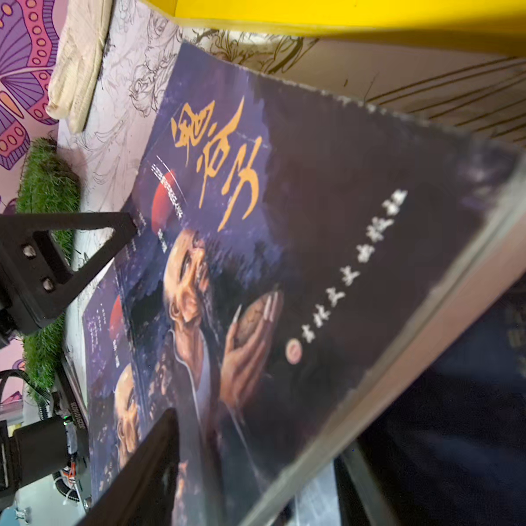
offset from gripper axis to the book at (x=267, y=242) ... right: 0.2in, up: 2.0in
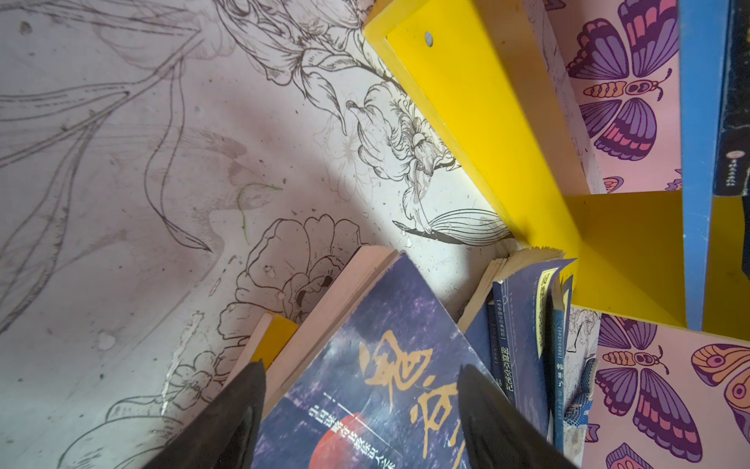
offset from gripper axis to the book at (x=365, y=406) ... right: 0.1in, down: 1.6in
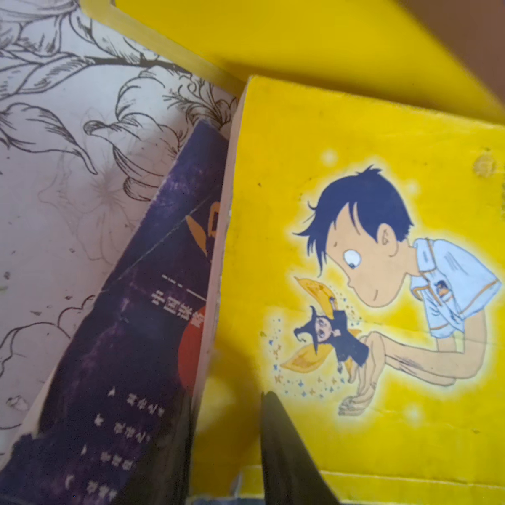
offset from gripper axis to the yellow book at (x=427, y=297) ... right: 3.4in, up: 0.7in
